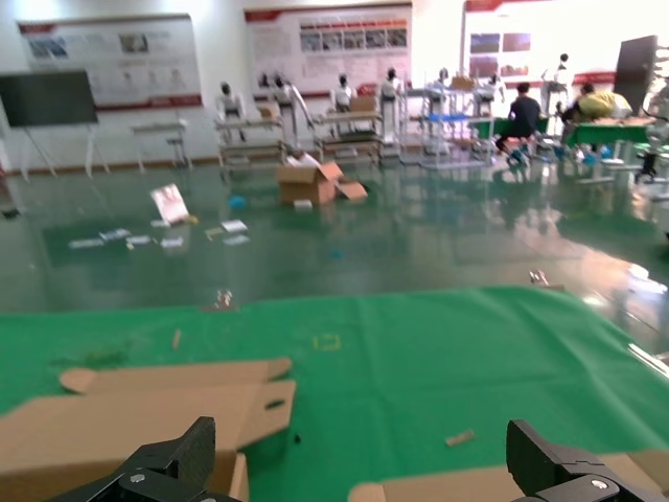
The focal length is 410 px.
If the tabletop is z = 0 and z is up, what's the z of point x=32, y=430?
25 mm
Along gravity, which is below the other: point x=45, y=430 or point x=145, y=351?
Point x=145, y=351
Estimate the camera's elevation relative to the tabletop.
326 mm
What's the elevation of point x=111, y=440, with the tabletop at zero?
28 mm
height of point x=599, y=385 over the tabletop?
0 mm
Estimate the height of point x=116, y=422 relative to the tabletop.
19 mm
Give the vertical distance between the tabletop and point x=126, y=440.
28 mm
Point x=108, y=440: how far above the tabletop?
29 mm
